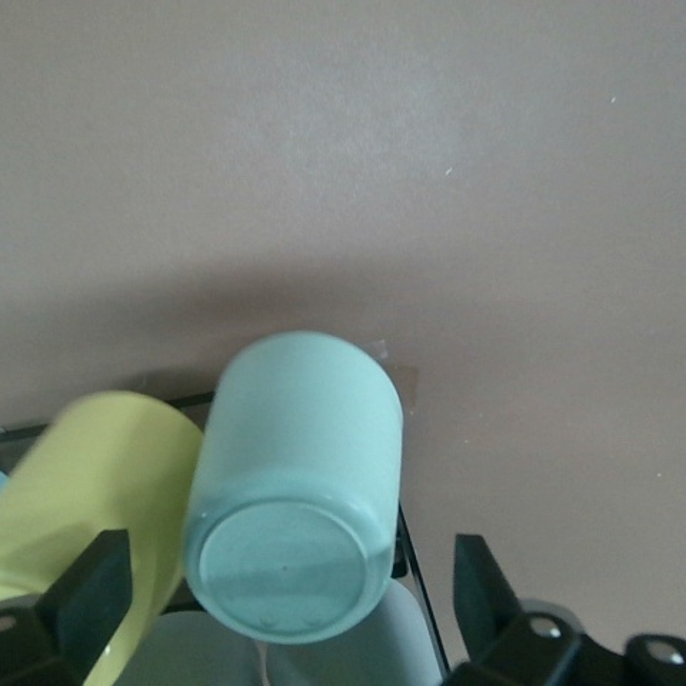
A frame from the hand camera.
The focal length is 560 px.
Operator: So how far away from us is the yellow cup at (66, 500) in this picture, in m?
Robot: 0.169 m
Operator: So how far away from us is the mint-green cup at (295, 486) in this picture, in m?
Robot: 0.152 m
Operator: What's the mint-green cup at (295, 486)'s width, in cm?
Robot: 6.3 cm
